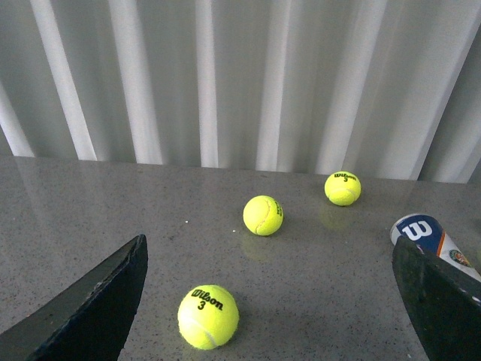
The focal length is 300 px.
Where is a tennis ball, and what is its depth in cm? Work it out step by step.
Location: (207, 316)
Opposite edges: (177, 317), (238, 317)
Size in the image = 238 - 177 = 61 px
Physical size ~ 6.6 cm
Depth = focal length * physical size / size in the image = 300 * 6.6 / 61 = 32.5 cm
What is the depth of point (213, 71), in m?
0.58
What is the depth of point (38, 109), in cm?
67.7
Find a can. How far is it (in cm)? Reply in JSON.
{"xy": [422, 229], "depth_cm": 38.2}
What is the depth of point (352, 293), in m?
0.41
